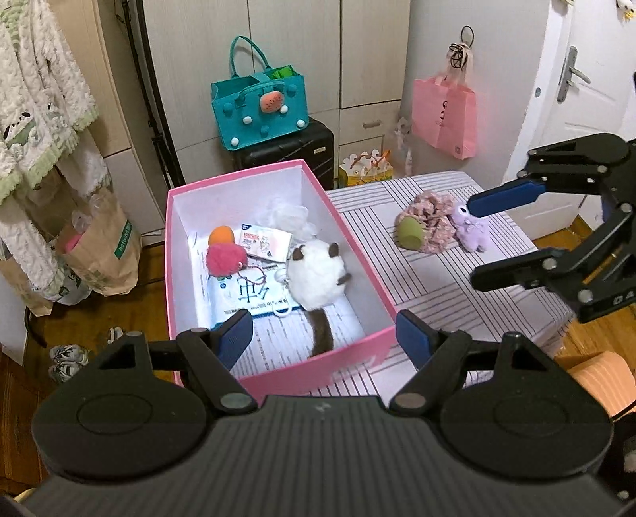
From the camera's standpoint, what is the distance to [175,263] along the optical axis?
0.313 metres

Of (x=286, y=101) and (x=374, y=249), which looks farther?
(x=286, y=101)

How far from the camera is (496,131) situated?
2.675 feet

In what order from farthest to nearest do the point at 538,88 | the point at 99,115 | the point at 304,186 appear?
the point at 99,115
the point at 538,88
the point at 304,186

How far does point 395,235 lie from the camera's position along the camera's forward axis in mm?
459

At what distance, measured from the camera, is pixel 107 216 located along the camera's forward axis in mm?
848

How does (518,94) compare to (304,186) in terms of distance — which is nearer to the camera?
(304,186)

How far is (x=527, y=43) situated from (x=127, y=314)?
1.730 metres

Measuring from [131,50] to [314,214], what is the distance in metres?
1.075

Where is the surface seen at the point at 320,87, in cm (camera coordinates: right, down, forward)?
(0.0, -61.3, 103.4)

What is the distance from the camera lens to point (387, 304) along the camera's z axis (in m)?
0.261

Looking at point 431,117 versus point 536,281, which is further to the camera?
point 431,117

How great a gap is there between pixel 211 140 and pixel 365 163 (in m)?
0.710

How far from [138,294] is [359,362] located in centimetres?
116.3

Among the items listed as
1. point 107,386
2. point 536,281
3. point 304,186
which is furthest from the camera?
point 304,186

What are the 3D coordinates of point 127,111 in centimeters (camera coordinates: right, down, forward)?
(-72.0, -50.3, 85.4)

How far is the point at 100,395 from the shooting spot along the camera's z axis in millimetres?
47

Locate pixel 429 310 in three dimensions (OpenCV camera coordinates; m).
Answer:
(0.144, 0.084, 0.368)

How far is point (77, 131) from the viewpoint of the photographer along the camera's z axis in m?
0.657

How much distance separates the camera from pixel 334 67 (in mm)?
992

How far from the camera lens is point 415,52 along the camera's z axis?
3.378 ft

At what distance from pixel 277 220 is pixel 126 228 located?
33.81 inches

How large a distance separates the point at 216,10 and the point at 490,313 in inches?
41.03
